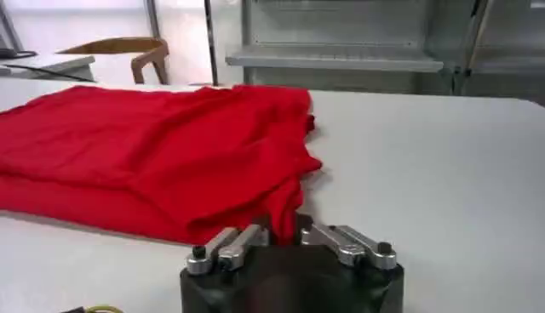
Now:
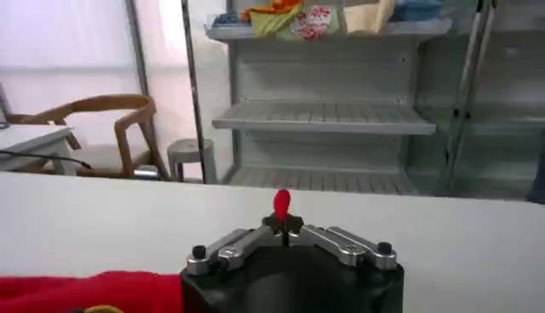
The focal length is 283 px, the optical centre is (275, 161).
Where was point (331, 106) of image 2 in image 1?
[342, 48]
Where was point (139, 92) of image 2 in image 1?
[151, 36]
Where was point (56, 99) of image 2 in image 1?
[70, 43]
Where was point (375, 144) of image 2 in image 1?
[383, 88]
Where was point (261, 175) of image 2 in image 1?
hidden
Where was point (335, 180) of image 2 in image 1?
hidden
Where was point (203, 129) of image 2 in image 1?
[218, 65]
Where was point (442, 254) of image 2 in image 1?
[429, 122]
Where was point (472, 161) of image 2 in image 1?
[474, 97]
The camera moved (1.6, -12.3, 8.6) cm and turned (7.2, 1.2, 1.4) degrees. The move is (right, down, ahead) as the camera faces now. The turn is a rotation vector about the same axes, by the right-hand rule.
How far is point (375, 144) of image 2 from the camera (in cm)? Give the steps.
Same point in image 1: (383, 88)
Lens distortion: small
Corrected for the turn = (383, 88) rotated by (-7.2, -1.2, -1.4) degrees = (372, 123)
Parallax in y = 123 − 144 = -21 px
Pixels from centre = 123 − 161 = -38 px
Depth = (focal length × move down − pixels from centre × move ahead) / parallax = (283 × (-12.3) − (-38) × 8.6) / (-21) = (-3480.9 − (-326.8)) / (-21) = -3154.1 / (-21) = 150.2 cm
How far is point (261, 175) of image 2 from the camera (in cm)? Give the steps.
Same point in image 1: hidden, so can't triangulate
Estimated depth ≈ 157.9 cm
